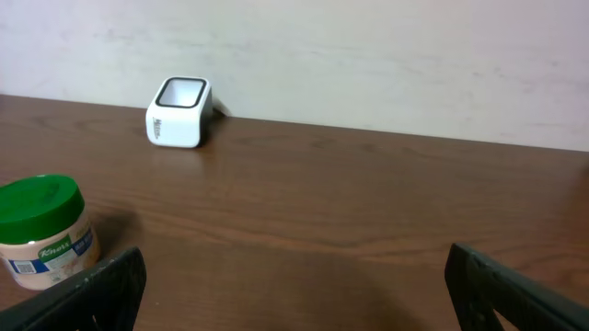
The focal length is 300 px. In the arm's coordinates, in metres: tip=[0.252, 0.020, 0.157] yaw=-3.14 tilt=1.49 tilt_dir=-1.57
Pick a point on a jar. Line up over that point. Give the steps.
Jar: at (50, 248)
Where the gripper would land: below the picture
Gap right in the picture ≈ -0.189 m
Gap up in the picture ≈ 0.105 m
Picture right, in the arm's axes = (cos(yaw), sin(yaw)) = (cos(-3.14), sin(-3.14)) = (-1.000, -0.002)
Picture up, in the arm's axes = (-sin(yaw), cos(yaw)) = (0.002, -1.000)
Move = gap right × picture right + gap up × picture up = -0.189 × (-1.000, -0.002) + 0.105 × (0.002, -1.000) = (0.189, -0.105) m
Target = tip + move = (0.252, 0.020) + (0.189, -0.105) = (0.441, -0.085) m
Distance to move = √(0.189² + (-0.105)²) = 0.216 m
Lined up before moving (within 0.02 m)? 0.216 ≥ 0.02, so no
